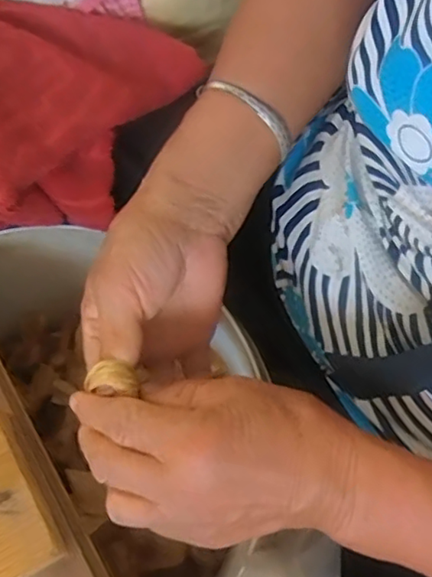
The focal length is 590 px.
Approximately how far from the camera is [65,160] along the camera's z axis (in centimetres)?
37.1

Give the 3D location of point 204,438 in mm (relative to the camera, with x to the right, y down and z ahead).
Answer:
(-6, 67, 267)

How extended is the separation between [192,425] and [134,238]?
0.325 ft

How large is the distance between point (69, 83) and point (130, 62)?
0.048 meters

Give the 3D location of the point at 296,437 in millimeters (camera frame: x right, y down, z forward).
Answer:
(36, 67, 271)

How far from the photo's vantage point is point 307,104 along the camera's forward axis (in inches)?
13.45

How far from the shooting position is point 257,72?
33.6 cm

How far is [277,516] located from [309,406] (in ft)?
0.173

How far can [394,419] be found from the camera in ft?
1.080

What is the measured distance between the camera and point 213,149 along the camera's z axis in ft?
1.050

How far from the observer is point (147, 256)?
1.001 feet

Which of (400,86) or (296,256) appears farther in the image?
(296,256)

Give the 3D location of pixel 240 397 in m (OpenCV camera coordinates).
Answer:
(0.011, 0.052, 0.286)

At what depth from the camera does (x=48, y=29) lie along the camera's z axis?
1.250ft

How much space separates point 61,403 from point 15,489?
16.8cm

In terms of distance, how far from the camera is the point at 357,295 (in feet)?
1.038

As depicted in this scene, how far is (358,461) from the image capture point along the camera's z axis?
10.68 inches

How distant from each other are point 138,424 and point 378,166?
17.3 centimetres

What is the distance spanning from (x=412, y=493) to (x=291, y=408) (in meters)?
0.062
